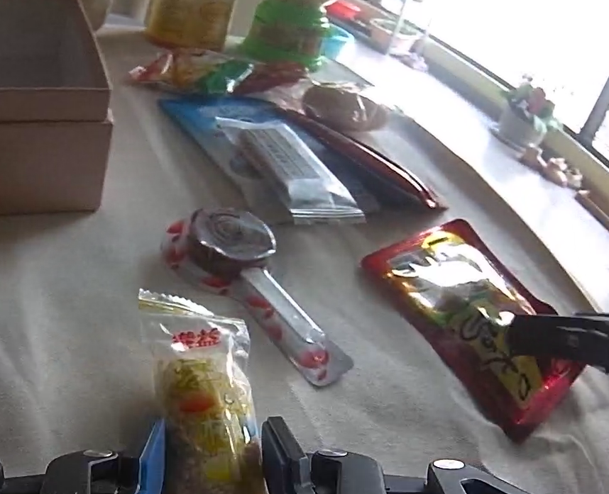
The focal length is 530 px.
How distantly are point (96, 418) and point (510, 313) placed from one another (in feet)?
0.71

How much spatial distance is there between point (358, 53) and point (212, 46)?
2.79 metres

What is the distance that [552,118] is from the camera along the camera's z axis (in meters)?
2.57

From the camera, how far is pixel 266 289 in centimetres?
24.4

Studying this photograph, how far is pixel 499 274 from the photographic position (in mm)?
307

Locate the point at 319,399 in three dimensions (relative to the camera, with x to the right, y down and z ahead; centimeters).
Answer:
(0.7, 6.1, 20.9)

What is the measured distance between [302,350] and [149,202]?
11.6cm

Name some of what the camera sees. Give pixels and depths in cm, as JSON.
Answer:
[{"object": "green candy dispenser", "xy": [295, 3], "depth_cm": 50.2}, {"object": "wrapped lollipop", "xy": [243, 274], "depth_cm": 24.6}, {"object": "red snack pouch", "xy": [463, 317], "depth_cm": 27.0}, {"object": "slim yellow snack packet", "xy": [207, 401], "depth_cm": 14.2}]

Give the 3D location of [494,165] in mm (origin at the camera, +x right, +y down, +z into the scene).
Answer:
(874, -381, 2305)

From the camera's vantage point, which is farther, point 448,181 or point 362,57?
point 362,57

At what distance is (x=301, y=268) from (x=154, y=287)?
8.0cm

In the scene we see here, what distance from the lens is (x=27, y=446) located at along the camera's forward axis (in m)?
0.15

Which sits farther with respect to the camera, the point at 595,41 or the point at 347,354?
the point at 595,41

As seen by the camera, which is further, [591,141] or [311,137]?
[591,141]

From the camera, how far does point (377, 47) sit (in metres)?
3.31

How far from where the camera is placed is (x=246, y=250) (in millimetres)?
248

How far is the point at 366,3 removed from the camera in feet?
11.77

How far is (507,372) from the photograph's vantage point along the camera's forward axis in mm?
251
